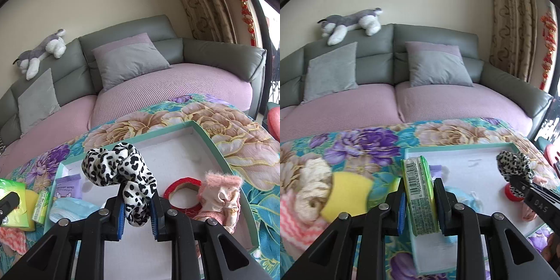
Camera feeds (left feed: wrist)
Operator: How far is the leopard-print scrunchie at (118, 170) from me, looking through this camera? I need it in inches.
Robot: 3.8
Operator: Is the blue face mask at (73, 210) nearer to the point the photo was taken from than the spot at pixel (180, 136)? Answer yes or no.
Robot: yes
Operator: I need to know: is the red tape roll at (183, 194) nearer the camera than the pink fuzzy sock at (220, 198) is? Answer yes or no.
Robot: no
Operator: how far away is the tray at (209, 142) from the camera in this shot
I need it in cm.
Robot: 19.2
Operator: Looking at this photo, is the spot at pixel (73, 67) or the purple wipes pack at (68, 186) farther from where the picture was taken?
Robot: spot at pixel (73, 67)
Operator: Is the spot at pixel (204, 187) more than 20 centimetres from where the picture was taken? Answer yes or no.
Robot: no
